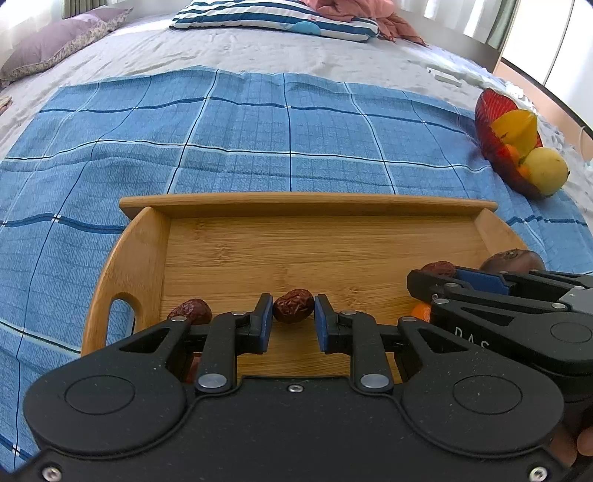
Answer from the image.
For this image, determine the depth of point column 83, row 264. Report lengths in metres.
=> 0.173
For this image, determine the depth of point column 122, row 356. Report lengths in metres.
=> 0.061
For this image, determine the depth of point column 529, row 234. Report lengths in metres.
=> 0.266
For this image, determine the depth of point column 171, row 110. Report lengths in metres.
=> 0.304
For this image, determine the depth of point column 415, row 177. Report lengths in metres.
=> 0.297
